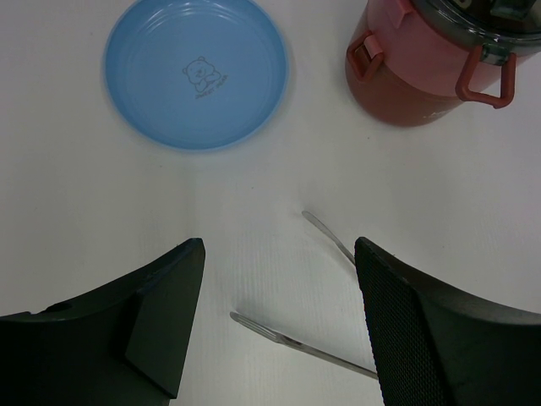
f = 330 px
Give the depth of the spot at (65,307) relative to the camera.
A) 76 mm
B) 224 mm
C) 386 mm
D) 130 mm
A)
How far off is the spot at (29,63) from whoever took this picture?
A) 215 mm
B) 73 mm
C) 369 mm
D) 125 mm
C)
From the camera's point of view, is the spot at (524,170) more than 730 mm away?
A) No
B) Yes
A)
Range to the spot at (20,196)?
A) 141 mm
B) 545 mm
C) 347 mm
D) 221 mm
C)
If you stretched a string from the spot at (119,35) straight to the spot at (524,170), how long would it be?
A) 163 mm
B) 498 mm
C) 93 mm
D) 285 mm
B)
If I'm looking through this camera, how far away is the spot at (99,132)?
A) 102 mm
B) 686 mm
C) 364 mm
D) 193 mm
C)
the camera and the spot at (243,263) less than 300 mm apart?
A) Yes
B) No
B)
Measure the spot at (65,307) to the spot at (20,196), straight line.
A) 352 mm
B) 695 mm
A)
